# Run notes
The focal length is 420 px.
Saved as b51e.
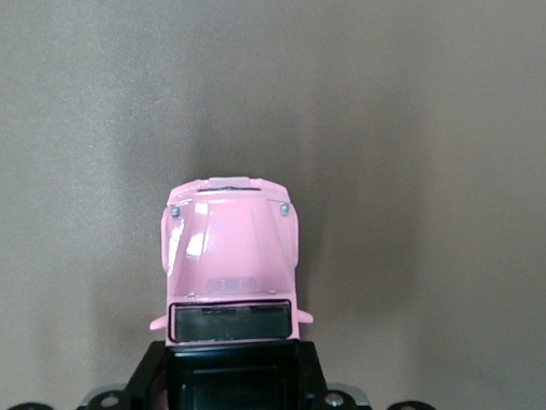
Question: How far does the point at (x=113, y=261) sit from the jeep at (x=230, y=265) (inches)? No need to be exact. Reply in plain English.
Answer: The distance is about 2in.

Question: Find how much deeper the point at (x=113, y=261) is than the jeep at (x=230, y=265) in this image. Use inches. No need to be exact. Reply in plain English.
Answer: The point at (x=113, y=261) is 1in farther back.

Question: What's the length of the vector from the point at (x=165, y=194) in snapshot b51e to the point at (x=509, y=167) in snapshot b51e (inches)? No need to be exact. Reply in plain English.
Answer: Roughly 6in in a straight line.

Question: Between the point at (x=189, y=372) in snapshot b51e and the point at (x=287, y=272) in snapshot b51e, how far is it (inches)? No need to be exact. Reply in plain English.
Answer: Approximately 2in.

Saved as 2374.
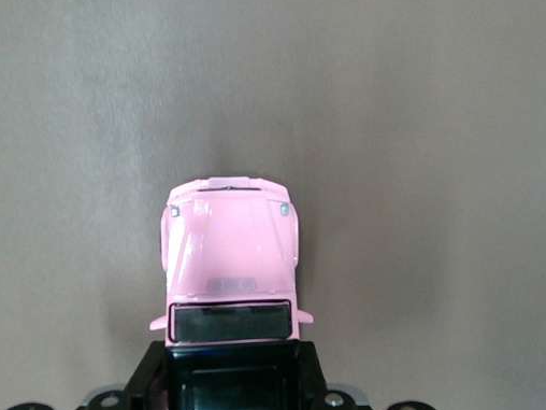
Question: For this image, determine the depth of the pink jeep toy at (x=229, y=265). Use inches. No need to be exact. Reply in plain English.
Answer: Estimated at 5in.

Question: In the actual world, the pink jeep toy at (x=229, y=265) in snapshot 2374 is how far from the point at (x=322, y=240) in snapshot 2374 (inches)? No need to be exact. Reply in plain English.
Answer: About 2in apart.

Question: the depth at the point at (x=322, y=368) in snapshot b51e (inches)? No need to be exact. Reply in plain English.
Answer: About 7in.

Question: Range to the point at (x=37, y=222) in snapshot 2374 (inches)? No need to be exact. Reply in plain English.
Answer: Roughly 6in.

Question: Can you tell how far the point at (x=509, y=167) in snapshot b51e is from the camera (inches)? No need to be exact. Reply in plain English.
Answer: The camera is 8in from the point at (x=509, y=167) in snapshot b51e.

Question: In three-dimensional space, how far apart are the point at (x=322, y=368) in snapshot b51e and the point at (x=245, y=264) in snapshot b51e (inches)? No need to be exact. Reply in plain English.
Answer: Looks like 3in.

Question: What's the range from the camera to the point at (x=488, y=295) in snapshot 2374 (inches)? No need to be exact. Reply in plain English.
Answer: About 7in.

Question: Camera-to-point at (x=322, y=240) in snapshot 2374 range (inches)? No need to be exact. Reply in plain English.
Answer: Close to 7in.

